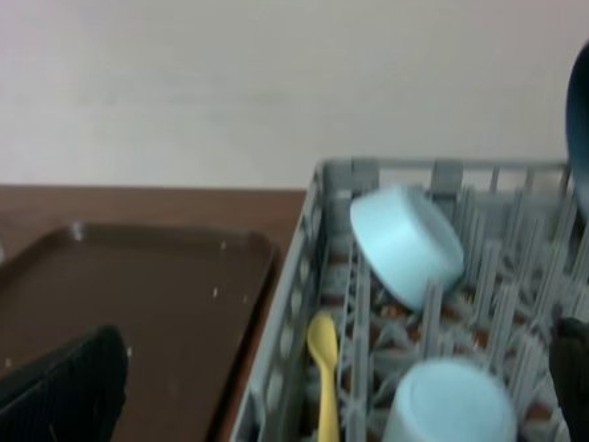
Question: lateral offset of the pale yellow spoon at (323, 344) from the gripper fingers? Reply in plain English.
Answer: 0.6 cm to the left to line up with the pale yellow spoon at (323, 344).

Question: Which of the brown tray at (163, 282) and the small white bowl at (405, 235) sits nearer to my fingertips? Tell me briefly.
Answer: The nearer one: the small white bowl.

Question: If we only count the gripper's forward direction, how far is the pale yellow spoon at (323, 344) from the fingertips? Tell me briefly.
Answer: About 19.8 cm along the axis.

